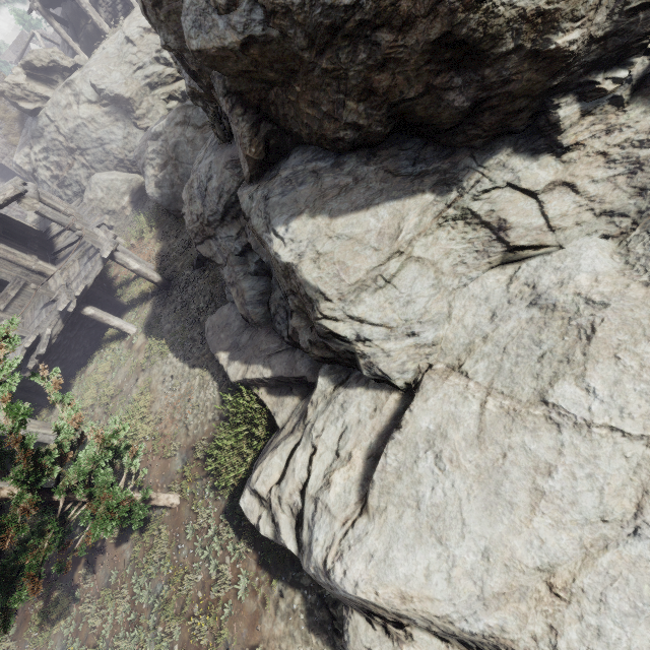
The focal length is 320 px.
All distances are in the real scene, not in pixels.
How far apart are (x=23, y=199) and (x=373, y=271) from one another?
44.9ft

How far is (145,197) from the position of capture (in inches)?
764

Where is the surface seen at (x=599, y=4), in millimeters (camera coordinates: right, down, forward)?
(2587, -3018, 3061)

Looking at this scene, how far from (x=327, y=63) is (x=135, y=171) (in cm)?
2022

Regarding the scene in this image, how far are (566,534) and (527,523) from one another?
0.32 meters

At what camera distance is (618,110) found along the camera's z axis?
150 inches

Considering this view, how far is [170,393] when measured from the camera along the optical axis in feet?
32.2

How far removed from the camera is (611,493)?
3.08m

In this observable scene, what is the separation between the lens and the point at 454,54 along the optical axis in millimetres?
3246

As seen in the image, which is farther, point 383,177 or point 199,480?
point 199,480

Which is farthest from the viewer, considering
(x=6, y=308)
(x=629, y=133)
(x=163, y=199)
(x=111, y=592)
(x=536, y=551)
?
(x=163, y=199)

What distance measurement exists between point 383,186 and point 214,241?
5.31 meters

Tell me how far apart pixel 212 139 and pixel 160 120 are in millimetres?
8182

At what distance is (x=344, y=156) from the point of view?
4.91 m

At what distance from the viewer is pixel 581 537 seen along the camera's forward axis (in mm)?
3062

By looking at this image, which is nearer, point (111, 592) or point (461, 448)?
point (461, 448)

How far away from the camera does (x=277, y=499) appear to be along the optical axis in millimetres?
4902

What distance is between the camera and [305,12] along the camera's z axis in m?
3.42

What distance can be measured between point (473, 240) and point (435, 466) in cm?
299

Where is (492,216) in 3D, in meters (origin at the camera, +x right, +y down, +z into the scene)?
(2.22, -1.44, 4.33)

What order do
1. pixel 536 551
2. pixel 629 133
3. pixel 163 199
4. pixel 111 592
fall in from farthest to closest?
pixel 163 199 > pixel 111 592 > pixel 629 133 > pixel 536 551

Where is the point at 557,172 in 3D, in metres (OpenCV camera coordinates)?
(2.91, -1.92, 4.07)

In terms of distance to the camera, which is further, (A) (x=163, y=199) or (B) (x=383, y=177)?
(A) (x=163, y=199)
